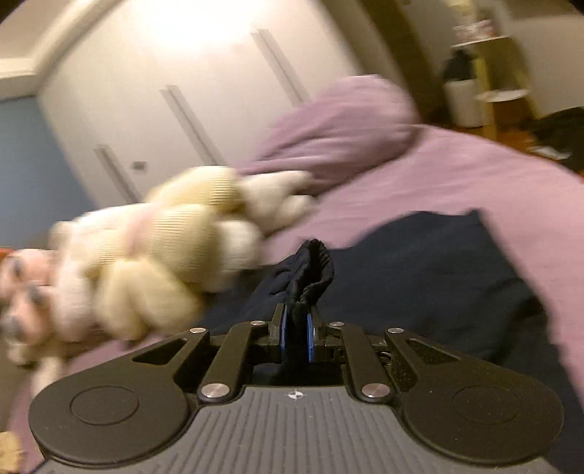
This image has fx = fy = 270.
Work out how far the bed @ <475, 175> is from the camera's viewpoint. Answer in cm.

Around 39.6 centimetres.

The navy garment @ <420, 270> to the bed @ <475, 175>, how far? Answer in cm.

Around 27.4 centimetres.

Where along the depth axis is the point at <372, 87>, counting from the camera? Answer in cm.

Around 62.1 centimetres.

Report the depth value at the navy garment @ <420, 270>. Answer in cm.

Around 26.3 centimetres.

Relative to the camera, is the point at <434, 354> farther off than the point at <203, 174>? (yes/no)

No.

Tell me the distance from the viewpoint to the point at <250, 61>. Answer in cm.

Around 161.4 centimetres.

